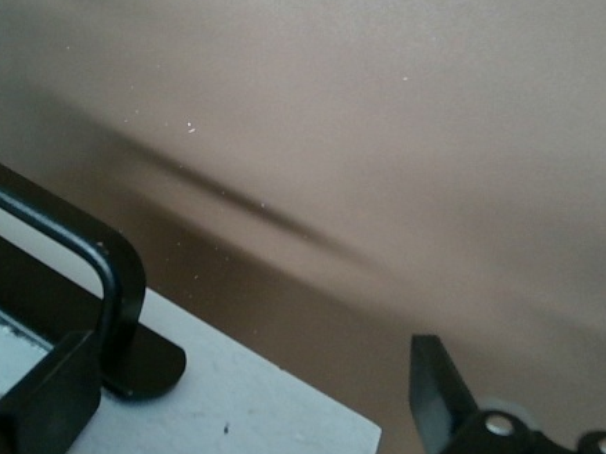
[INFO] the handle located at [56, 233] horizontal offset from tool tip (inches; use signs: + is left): 2.0
